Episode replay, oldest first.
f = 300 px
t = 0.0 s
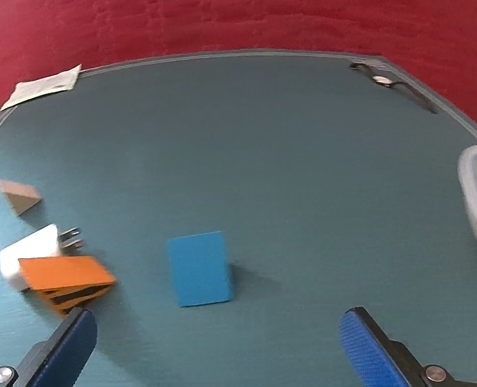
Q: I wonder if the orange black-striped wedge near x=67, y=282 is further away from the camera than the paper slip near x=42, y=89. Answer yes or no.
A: No
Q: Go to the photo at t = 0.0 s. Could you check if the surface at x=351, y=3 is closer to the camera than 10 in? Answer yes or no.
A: No
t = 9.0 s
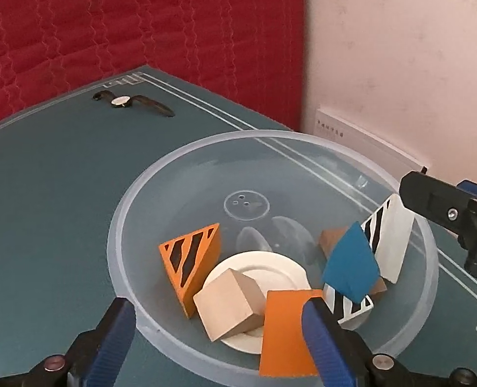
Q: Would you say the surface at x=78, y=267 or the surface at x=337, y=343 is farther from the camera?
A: surface at x=78, y=267
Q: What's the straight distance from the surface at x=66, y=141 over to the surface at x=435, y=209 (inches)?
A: 15.4
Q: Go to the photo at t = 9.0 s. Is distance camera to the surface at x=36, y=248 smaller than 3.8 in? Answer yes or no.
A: No
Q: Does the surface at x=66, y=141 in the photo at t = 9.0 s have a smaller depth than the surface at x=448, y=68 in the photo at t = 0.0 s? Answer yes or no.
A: Yes
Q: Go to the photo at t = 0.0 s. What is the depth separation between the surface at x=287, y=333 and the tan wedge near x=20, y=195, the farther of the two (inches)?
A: 2.2
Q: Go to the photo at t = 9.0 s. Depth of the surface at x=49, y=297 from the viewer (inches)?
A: 6.8
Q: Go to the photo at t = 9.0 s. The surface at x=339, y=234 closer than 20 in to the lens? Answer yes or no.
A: Yes
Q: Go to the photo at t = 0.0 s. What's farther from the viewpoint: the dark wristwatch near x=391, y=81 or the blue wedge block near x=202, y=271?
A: dark wristwatch
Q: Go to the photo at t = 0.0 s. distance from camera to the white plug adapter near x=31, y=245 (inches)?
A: 6.0
